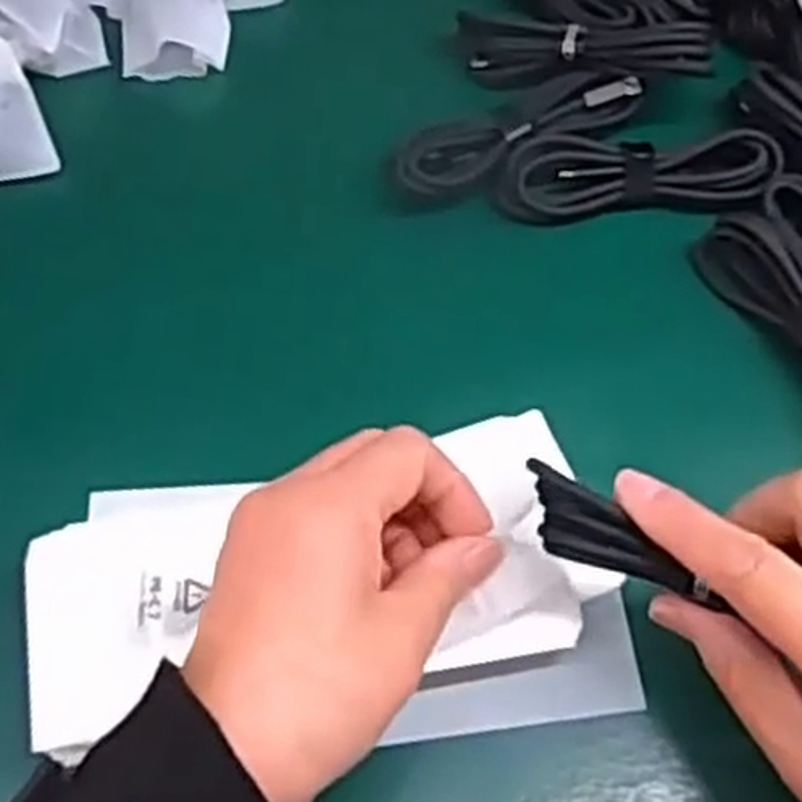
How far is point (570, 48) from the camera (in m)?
0.506
